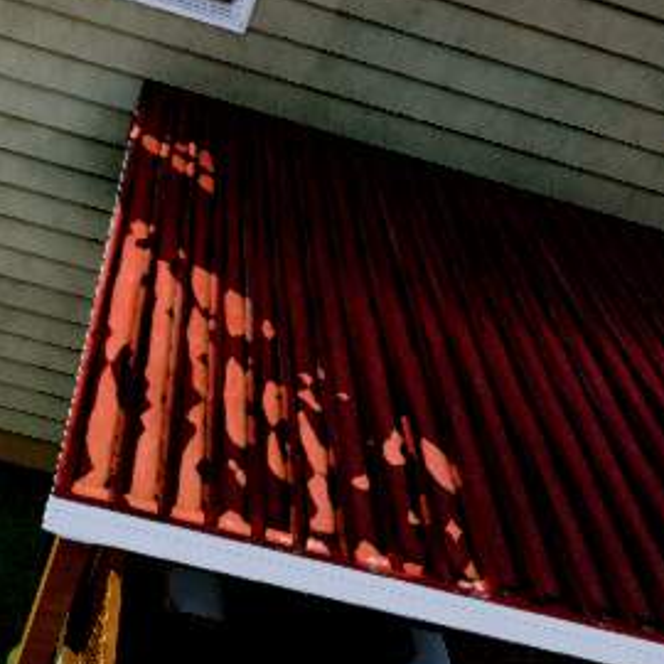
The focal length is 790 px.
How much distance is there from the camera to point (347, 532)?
2.90m

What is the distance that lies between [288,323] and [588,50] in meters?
2.96

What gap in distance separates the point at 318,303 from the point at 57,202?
2.45 m

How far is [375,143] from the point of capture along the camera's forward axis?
17.6 feet

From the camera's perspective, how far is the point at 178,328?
3.28 m

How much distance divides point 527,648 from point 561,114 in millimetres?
4182

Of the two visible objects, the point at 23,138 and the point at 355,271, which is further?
the point at 23,138

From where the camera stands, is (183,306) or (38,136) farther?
(38,136)

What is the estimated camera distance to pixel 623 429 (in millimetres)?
4125

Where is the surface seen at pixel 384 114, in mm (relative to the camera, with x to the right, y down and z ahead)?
(314, -1454, 5282)

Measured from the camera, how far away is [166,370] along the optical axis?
3105 mm

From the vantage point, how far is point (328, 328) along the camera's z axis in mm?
3751

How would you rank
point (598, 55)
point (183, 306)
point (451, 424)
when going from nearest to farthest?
1. point (183, 306)
2. point (451, 424)
3. point (598, 55)

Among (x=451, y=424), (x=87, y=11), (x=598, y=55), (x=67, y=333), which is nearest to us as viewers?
(x=451, y=424)

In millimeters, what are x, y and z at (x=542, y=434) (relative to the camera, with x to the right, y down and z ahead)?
(870, 422, 3835)

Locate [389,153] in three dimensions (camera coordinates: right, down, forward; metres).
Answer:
(0.35, -1.22, 5.42)

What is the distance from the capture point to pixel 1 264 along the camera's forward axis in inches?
214

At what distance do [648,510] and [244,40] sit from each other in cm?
332

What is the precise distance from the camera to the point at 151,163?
4176mm

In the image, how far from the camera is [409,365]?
3.80m

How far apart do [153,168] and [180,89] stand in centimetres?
106

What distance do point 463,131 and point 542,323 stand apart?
1561 mm
